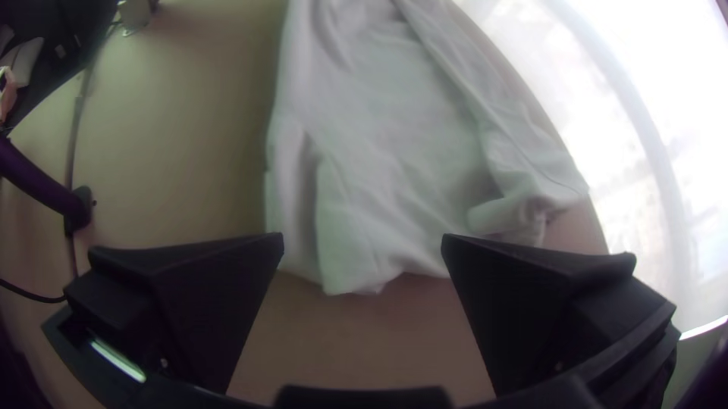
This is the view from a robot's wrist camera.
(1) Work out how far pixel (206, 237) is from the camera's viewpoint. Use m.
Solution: 0.190 meters
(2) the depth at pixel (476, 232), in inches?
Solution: 10.0 inches
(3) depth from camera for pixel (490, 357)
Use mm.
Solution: 64 millimeters
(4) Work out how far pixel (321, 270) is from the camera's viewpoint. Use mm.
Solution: 200 millimeters
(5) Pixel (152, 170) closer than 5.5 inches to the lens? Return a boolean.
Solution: false
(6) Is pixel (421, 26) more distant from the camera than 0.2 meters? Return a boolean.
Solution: true
